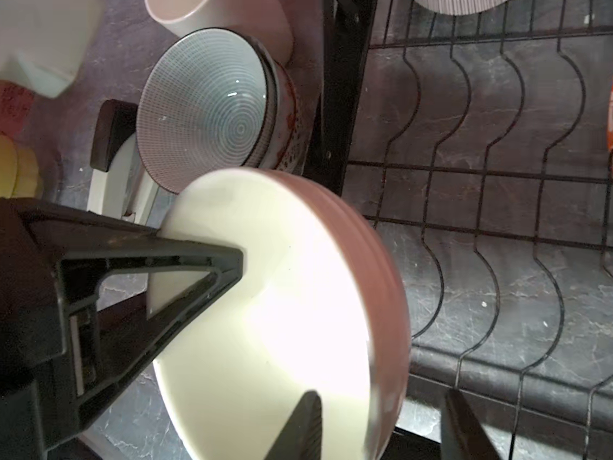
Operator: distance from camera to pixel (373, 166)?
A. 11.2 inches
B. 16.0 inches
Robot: A.
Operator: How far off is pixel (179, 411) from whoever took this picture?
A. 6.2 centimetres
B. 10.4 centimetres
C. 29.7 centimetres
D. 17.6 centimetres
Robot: D.
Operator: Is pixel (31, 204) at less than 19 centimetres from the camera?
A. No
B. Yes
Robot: B.
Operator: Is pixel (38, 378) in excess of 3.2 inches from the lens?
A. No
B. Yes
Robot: B.
